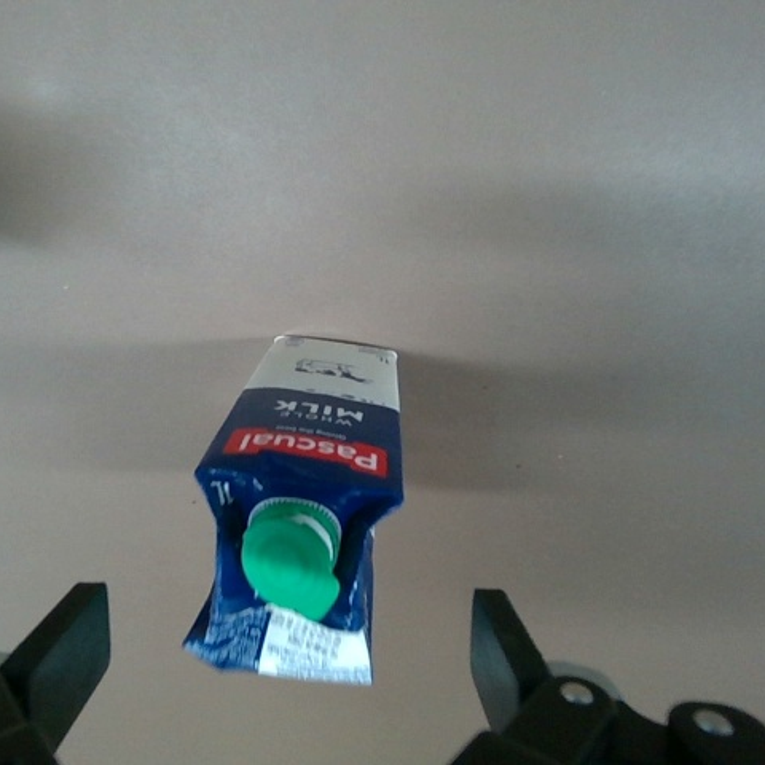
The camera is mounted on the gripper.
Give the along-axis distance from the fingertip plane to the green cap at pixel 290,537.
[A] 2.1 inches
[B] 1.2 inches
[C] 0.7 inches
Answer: C
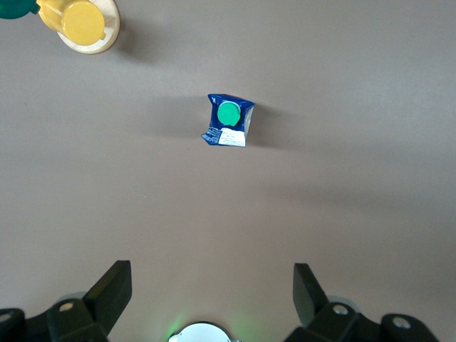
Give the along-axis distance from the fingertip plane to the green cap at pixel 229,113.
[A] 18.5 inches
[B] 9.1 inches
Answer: B
